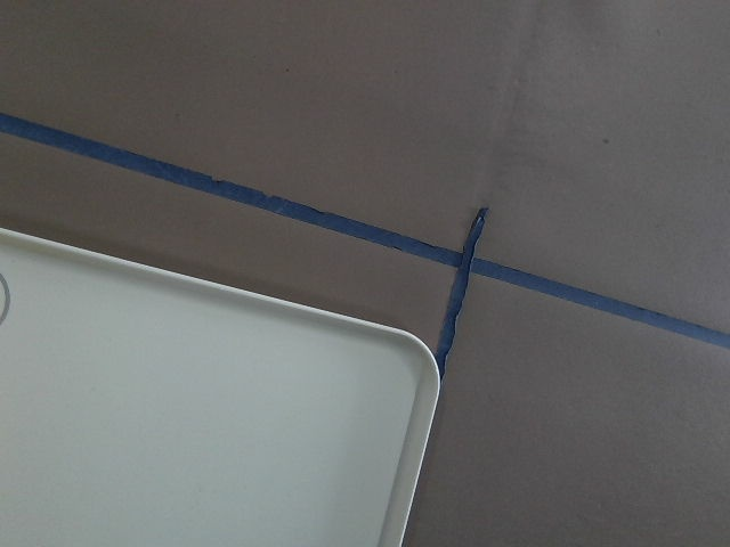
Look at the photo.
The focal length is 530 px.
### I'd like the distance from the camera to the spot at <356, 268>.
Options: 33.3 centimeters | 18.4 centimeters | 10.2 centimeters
33.3 centimeters

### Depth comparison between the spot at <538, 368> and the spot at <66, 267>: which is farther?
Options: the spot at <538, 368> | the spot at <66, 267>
the spot at <538, 368>

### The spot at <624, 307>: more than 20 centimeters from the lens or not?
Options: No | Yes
Yes

